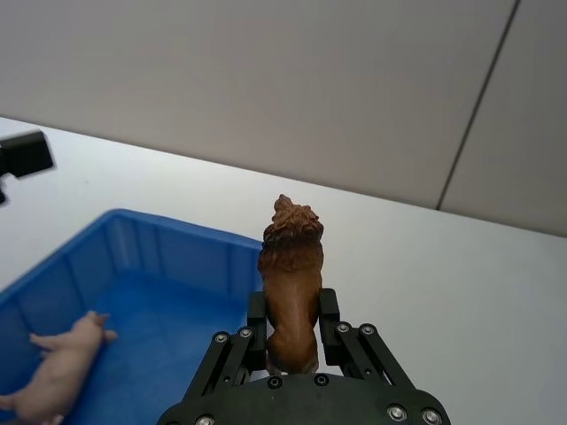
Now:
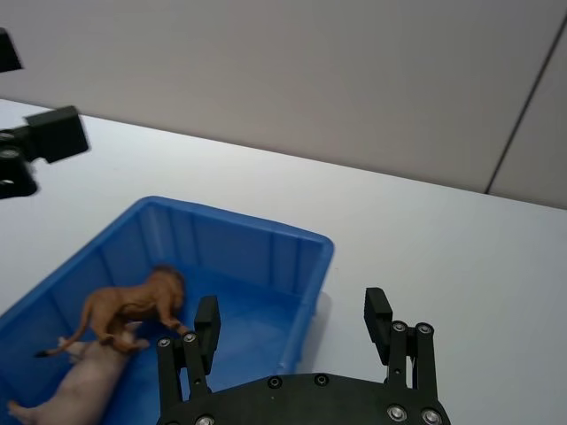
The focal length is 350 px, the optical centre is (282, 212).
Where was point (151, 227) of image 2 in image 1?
[117, 238]
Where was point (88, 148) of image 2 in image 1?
[53, 165]
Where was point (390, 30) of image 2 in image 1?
[346, 61]
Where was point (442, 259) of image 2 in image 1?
[390, 270]
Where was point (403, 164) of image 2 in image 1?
[362, 182]
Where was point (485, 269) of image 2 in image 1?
[429, 278]
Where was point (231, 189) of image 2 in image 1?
[199, 203]
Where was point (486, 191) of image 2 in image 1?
[437, 207]
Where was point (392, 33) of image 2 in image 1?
[348, 63]
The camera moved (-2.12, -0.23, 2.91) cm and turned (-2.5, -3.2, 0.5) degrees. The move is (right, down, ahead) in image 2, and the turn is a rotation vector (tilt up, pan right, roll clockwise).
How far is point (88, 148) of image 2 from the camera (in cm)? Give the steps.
In image 1: (53, 165)
Lens distortion: small
Corrected for the turn = (53, 165) rotated by (2.5, 3.2, -0.5) degrees = (78, 153)
Parallax in x = 78 - 88 = -10 px
Pixels from centre = 78 - 282 = -204 px
Depth = (focal length * move right - pixels from centre * move ahead) / parallax = (350 * (-2.12) - (-204) * 2.91) / (-10) = (-742 - (-593.64)) / (-10) = -148.36 / (-10) = 14.8 cm
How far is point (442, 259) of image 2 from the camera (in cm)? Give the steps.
In image 1: (390, 270)
Lens distortion: small
Corrected for the turn = (390, 270) rotated by (2.5, 3.2, -0.5) degrees = (412, 254)
Parallax in x = 412 - 442 = -30 px
Pixels from centre = 412 - 282 = 130 px
Depth = (focal length * move right - pixels from centre * move ahead) / parallax = (350 * (-2.12) - 130 * 2.91) / (-30) = (-742 - 378.3) / (-30) = -1120.3 / (-30) = 37.3 cm
